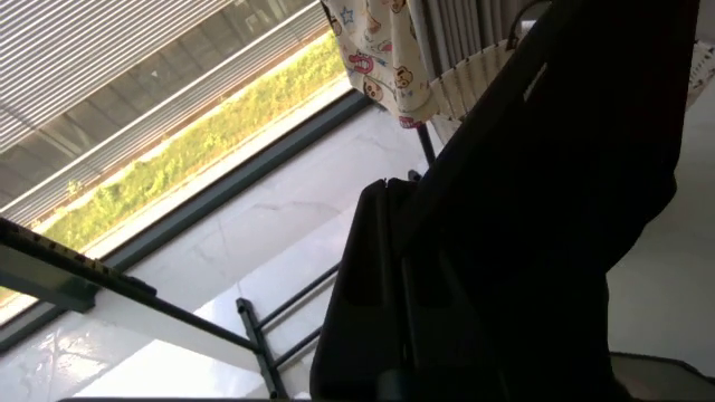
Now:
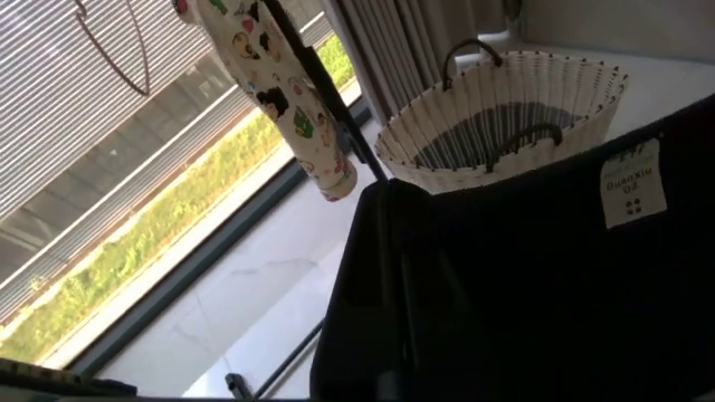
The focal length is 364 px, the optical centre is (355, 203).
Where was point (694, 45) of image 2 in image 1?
out of view
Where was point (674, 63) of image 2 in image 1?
out of view
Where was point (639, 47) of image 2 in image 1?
out of view
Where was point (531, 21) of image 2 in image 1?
out of view
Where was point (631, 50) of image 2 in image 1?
out of view
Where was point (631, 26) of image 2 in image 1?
out of view
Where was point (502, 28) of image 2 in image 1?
out of view
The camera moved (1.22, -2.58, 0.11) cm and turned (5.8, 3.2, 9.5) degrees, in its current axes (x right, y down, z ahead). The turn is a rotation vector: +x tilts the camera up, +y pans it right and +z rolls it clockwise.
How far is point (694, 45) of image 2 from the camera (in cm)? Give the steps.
Same point in image 1: out of view, so can't triangulate
Estimated depth ≈ 134.5 cm
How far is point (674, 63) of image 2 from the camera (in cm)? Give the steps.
Same point in image 1: out of view, so can't triangulate
Estimated depth ≈ 138.7 cm
